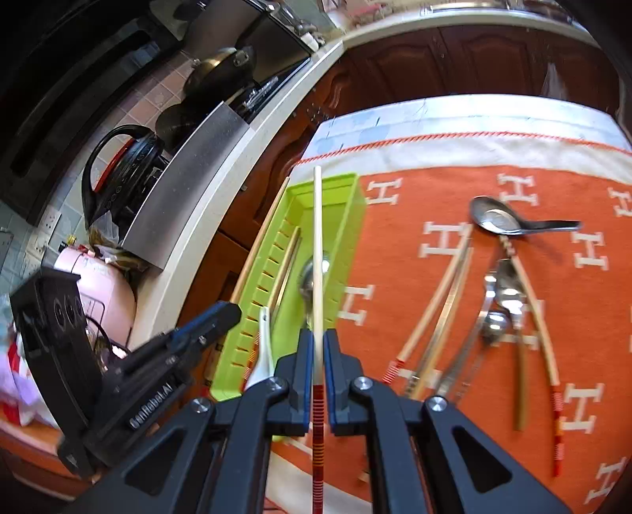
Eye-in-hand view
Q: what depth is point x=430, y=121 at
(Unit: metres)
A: 0.305 m from the camera.
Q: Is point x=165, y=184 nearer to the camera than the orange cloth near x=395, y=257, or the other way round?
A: The orange cloth near x=395, y=257 is nearer the lens.
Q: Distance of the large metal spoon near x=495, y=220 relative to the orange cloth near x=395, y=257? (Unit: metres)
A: Around 0.117 m, point to point.
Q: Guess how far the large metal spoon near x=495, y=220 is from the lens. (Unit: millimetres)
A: 189 mm or so.
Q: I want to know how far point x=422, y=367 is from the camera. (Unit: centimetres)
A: Roughly 18.1 cm from the viewpoint.
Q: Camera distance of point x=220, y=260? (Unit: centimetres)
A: Somewhere near 41.1 cm.
